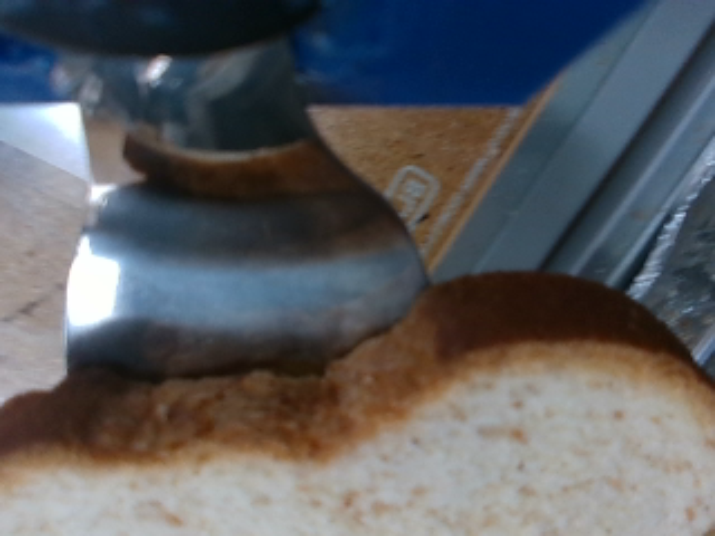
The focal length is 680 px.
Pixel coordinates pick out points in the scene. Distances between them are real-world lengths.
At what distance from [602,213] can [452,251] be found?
3.9cm

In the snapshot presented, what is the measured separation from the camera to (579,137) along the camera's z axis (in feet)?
0.567

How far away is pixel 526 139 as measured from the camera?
176mm

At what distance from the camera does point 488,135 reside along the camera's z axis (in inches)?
9.46

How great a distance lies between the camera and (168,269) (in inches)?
3.58

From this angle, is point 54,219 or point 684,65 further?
point 54,219

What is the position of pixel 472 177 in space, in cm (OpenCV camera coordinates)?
(2.7, -2.3, 17.9)

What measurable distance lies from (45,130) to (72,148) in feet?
0.033

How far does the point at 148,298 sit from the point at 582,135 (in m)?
0.122

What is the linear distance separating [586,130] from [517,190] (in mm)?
22

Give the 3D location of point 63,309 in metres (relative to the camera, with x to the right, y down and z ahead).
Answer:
(-0.110, 0.016, 0.249)

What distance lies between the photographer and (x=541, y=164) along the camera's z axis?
176 millimetres

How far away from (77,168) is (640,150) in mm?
179

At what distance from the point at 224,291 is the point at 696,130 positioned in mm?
123

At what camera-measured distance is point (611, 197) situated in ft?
0.556

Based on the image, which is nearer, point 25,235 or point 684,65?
point 684,65

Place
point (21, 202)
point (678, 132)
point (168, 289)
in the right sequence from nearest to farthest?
1. point (168, 289)
2. point (678, 132)
3. point (21, 202)

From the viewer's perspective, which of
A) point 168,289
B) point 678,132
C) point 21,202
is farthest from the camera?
point 21,202

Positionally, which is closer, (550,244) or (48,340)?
(550,244)

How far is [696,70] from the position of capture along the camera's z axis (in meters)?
0.163

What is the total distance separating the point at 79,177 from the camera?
237 mm

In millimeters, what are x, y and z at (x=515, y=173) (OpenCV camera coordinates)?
(38, -24, 177)

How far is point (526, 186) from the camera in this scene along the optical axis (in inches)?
6.97
